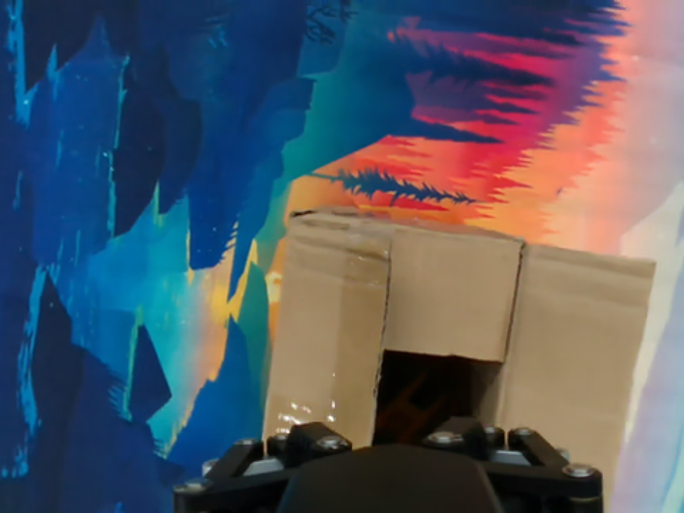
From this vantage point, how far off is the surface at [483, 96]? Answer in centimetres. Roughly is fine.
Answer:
42 cm.
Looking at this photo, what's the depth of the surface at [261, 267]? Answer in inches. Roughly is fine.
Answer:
17 in.
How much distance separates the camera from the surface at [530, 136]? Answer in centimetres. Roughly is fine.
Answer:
42 cm.
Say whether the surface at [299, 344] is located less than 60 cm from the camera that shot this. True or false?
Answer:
True.
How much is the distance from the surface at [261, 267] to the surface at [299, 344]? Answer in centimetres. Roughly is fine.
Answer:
16 cm.
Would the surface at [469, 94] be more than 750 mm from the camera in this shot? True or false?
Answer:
False.
